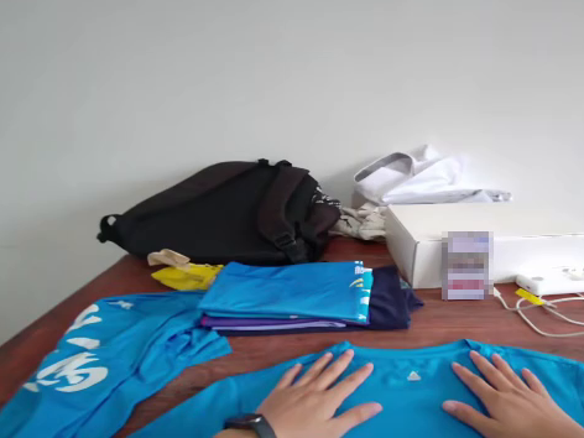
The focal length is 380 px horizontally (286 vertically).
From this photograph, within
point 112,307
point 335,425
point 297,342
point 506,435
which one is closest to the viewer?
point 506,435

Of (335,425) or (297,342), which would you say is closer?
(335,425)

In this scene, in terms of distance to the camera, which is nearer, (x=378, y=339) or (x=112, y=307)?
(x=378, y=339)

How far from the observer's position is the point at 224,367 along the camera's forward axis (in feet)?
1.624

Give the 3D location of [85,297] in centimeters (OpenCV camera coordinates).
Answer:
(-33.8, 18.1, 72.8)

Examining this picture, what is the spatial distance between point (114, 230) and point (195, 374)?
1.520ft

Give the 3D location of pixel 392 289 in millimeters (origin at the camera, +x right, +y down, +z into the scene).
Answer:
(165, 154, 610)

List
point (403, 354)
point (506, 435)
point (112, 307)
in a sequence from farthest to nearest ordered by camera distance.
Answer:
point (112, 307) → point (403, 354) → point (506, 435)

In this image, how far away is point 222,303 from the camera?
553 mm

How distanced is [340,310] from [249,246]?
271mm

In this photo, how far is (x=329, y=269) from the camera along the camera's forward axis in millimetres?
634

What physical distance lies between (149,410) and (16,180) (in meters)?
1.146

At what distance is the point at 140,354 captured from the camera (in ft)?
1.753

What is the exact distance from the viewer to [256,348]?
1.739 ft

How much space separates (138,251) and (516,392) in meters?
0.702

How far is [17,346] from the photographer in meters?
0.604

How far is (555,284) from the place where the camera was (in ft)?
1.834

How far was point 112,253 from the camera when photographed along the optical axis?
1160 mm

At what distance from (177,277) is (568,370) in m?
0.634

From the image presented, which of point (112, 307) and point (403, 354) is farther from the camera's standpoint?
point (112, 307)

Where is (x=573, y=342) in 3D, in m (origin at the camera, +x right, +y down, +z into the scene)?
(0.395, 0.229, 0.443)

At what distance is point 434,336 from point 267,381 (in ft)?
0.779

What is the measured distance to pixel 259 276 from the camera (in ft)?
2.051
